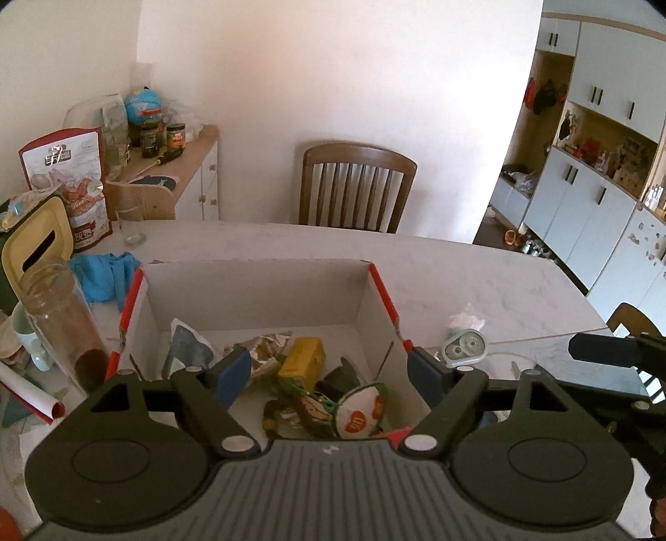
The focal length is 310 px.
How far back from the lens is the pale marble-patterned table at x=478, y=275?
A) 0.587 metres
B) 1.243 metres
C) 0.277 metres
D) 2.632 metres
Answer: A
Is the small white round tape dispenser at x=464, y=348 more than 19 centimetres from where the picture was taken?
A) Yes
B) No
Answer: A
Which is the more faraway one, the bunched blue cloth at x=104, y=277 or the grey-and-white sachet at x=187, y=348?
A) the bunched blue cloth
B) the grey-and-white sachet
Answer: A
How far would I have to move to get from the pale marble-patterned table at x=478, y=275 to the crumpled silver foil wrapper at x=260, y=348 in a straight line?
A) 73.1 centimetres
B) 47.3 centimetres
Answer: B
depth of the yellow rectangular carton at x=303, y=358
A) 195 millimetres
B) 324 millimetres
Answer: B
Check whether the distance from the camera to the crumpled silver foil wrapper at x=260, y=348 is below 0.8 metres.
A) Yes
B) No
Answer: A
